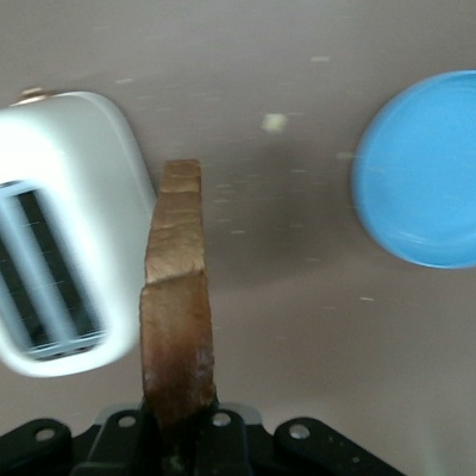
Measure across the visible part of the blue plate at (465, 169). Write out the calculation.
Actual size ≈ 19.8 cm
Edge pixels: (462, 71), (462, 268)
Size in the image = 268 - 71 = 197 px
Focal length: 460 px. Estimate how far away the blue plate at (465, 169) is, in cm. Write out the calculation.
Distance = focal length × actual size / size in the image = 460 × 19.8 / 197 = 46.2 cm
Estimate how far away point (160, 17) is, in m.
0.446
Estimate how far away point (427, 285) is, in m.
0.513
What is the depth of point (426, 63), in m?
0.443
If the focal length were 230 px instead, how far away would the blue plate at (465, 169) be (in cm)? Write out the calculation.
Distance = focal length × actual size / size in the image = 230 × 19.8 / 197 = 23.1 cm
